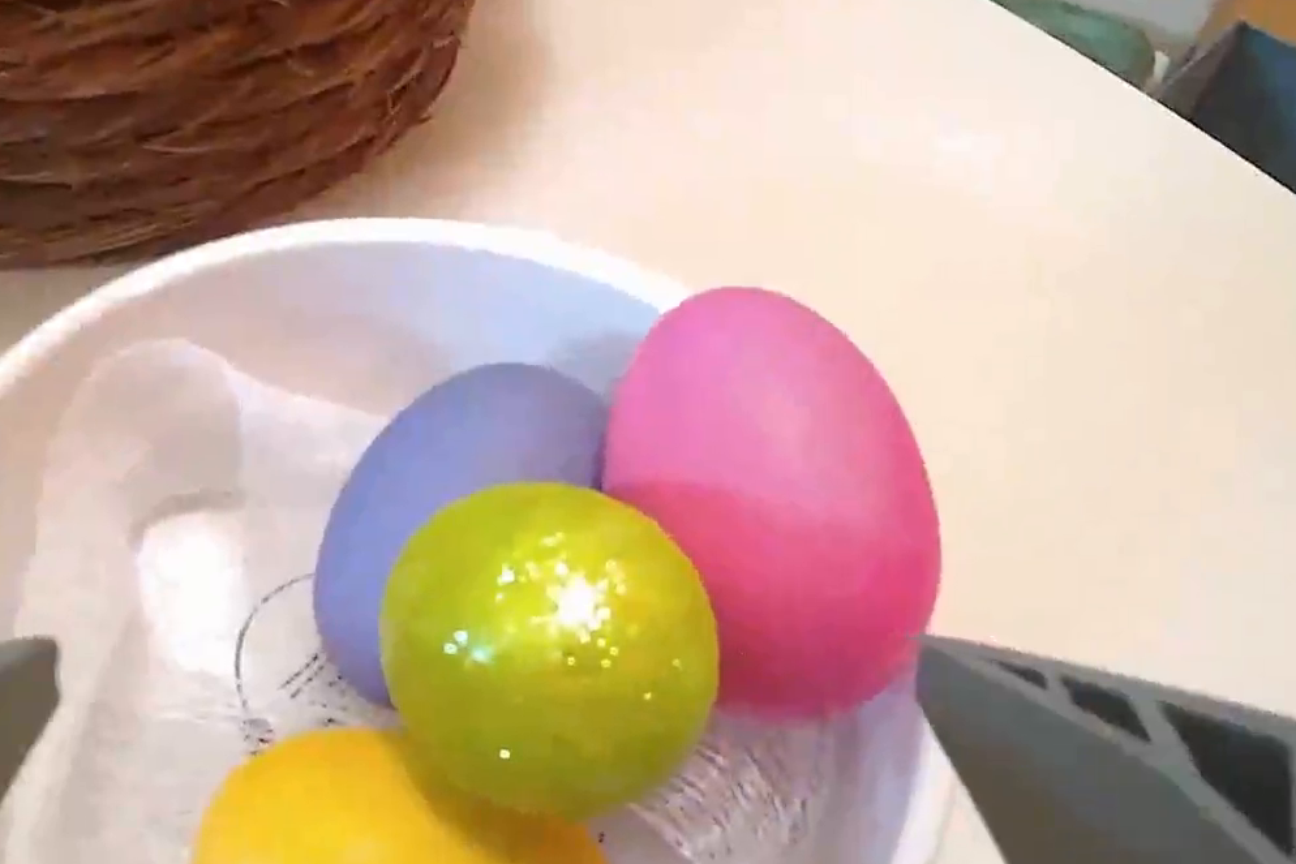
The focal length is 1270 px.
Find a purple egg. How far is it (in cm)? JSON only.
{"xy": [506, 421], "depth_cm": 17.5}
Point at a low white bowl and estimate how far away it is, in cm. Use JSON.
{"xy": [795, 843], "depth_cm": 15.2}
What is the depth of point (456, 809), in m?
0.139
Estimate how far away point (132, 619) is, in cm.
18.6
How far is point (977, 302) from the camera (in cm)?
29.0
